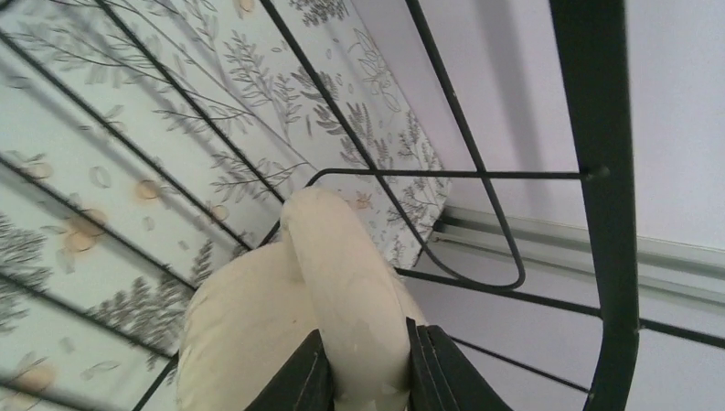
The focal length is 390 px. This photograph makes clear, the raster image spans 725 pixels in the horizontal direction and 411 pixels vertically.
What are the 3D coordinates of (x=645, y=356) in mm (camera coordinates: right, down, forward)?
(182, 97, 244)

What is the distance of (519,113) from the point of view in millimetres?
234

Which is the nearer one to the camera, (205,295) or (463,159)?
(205,295)

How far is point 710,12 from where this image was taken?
5.63 inches

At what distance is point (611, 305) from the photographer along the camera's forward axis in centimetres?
16.3

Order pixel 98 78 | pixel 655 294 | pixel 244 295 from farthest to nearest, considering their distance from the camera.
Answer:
pixel 655 294 → pixel 98 78 → pixel 244 295

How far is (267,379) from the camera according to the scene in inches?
4.08

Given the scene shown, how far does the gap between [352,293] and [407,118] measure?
21.8 cm

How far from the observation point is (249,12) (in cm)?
18.5

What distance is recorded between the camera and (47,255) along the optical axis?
5.61 inches

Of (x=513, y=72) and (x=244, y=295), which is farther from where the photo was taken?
(x=513, y=72)

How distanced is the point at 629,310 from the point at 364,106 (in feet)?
0.580

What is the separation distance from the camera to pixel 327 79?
0.736 ft

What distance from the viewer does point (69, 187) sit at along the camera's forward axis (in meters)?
0.145

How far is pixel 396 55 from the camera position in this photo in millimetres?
250

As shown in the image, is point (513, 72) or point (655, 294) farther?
point (655, 294)

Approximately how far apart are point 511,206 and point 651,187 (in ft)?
0.351

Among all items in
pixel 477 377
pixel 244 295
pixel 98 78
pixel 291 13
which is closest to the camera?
pixel 477 377

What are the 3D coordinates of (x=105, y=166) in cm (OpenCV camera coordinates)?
(-9.9, -1.5, 15.2)

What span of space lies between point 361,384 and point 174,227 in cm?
13.1

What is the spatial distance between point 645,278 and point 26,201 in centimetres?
33.8

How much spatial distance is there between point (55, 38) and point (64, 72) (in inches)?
0.43

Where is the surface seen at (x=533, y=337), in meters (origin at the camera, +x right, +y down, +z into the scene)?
(0.120, 0.092, 0.270)
